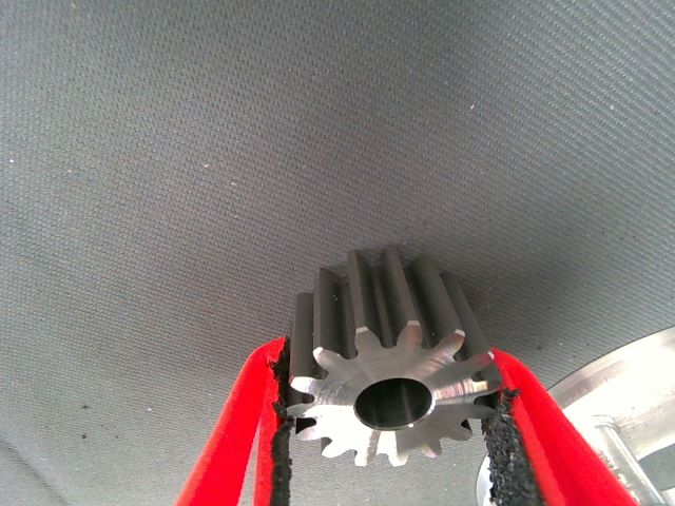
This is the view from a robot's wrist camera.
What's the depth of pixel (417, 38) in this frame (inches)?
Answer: approx. 2.6 in
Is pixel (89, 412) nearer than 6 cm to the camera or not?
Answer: no
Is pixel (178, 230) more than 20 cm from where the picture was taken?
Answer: no
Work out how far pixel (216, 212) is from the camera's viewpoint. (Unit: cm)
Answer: approx. 8.0 cm
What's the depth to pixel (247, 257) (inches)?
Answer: approx. 3.4 in
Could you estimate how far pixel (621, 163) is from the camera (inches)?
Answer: approx. 3.2 in
